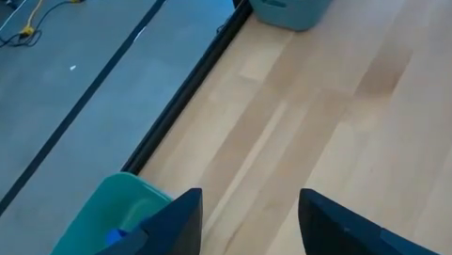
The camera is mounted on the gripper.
Determine whether the teal bin at (x=127, y=200) is within 30 centimeters of the end-effector fingertips.
A) No B) Yes
=> A) No
